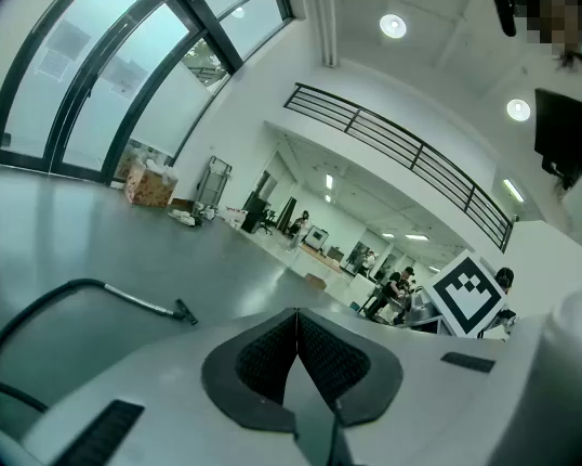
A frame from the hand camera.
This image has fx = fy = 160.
<question>which is deeper the surface at 177,250 or the surface at 235,141</question>
<answer>The surface at 235,141.</answer>
<question>Judging by depth only, is the surface at 230,217 nearer to the viewer than the surface at 251,261?</question>
<answer>Nope.</answer>
<question>How far from the camera would you say the surface at 153,281 is, in m?</question>
<answer>0.97 meters.</answer>
